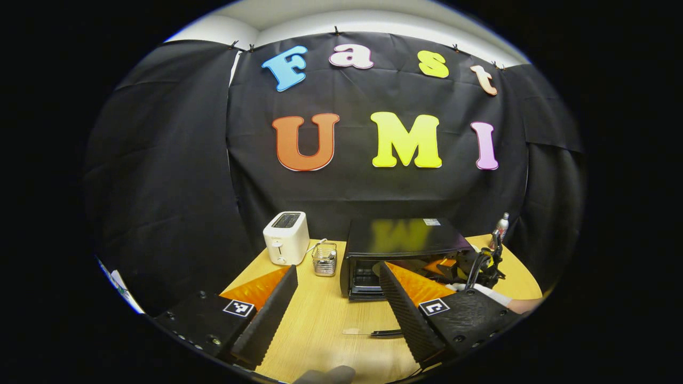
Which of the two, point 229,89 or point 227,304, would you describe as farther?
point 229,89

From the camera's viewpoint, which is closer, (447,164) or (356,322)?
(356,322)

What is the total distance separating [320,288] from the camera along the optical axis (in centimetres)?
42.4

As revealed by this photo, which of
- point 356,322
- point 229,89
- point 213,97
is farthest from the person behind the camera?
point 229,89

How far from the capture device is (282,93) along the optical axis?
2.043 ft

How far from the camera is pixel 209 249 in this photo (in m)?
0.56

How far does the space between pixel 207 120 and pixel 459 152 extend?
3.745 feet

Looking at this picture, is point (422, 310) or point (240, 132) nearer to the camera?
point (422, 310)

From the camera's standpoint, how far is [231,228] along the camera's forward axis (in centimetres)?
68.1

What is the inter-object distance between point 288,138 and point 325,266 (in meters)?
0.59

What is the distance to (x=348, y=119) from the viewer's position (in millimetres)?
643

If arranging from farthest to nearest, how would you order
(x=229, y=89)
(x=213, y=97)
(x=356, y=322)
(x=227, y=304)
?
(x=229, y=89), (x=213, y=97), (x=356, y=322), (x=227, y=304)

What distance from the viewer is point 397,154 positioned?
2.168 feet

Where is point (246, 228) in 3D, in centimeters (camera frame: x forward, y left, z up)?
(76.6, 47.4, -18.5)

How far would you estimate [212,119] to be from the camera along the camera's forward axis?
1.700 ft

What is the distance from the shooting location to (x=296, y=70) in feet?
1.93

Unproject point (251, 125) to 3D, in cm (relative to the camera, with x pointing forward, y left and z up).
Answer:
(65.4, 41.2, 37.3)

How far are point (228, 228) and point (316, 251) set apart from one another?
45.9 cm

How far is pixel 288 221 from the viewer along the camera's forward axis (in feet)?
1.83

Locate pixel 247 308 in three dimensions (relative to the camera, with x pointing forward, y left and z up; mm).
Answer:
(63, 50, -69)

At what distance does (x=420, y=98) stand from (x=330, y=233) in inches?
32.44

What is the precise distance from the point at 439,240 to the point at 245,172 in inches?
31.79

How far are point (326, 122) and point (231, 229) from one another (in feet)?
2.31
